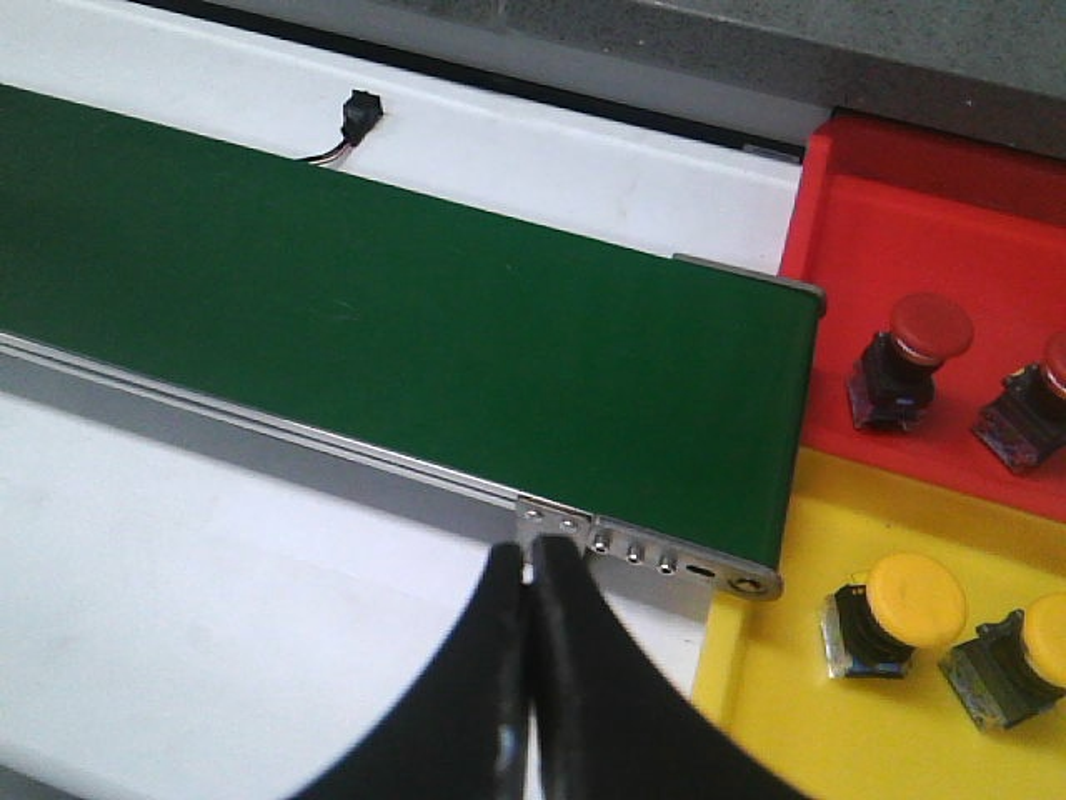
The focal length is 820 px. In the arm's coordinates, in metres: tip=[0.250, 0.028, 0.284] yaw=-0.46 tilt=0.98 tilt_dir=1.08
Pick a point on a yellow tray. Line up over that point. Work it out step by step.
Yellow tray: pixel (871, 740)
Spot straight below the gripper: below the picture
Error right in the picture: about 0.150 m
Error up in the picture: about 0.036 m
Picture right, in the arm's axes = (cos(yaw), sin(yaw)) = (cos(-0.46), sin(-0.46)) = (0.896, -0.444)
Picture up, in the arm's axes = (-sin(yaw), cos(yaw)) = (0.444, 0.896)
Move = error right * picture right + error up * picture up = 0.150 * (0.896, -0.444) + 0.036 * (0.444, 0.896) = (0.150, -0.034) m
New position = tip + move = (0.250, 0.028) + (0.150, -0.034) = (0.400, -0.006) m
Length of the move = sqrt(0.150^2 + (-0.034)^2) = 0.154 m
Lined up to begin with (within 0.02 m)? 0.154 >= 0.02, so no
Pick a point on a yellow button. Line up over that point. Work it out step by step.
Yellow button: pixel (916, 599)
Spot straight below the gripper: below the picture
Error right in the picture: about 0.150 m
Error up in the picture: about 0.072 m
Picture right, in the arm's axes = (cos(yaw), sin(yaw)) = (cos(-0.46), sin(-0.46)) = (0.896, -0.444)
Picture up, in the arm's axes = (-sin(yaw), cos(yaw)) = (0.444, 0.896)
Move = error right * picture right + error up * picture up = 0.150 * (0.896, -0.444) + 0.072 * (0.444, 0.896) = (0.166, -0.002) m
New position = tip + move = (0.250, 0.028) + (0.166, -0.002) = (0.416, 0.026) m
Length of the move = sqrt(0.166^2 + (-0.002)^2) = 0.166 m
Lined up to begin with (within 0.02 m)? 0.166 >= 0.02, so no
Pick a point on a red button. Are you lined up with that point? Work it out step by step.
Red button: pixel (930, 325)
Spot straight below the gripper: below the picture
Error right in the picture: about 0.189 m
Error up in the picture: about 0.198 m
Picture right, in the arm's axes = (cos(yaw), sin(yaw)) = (cos(-0.46), sin(-0.46)) = (0.896, -0.444)
Picture up, in the arm's axes = (-sin(yaw), cos(yaw)) = (0.444, 0.896)
Move = error right * picture right + error up * picture up = 0.189 * (0.896, -0.444) + 0.198 * (0.444, 0.896) = (0.257, 0.093) m
New position = tip + move = (0.250, 0.028) + (0.257, 0.093) = (0.507, 0.121) m
Length of the move = sqrt(0.257^2 + 0.093^2) = 0.273 m
Lined up (within 0.02 m)? 0.273 >= 0.02, so no
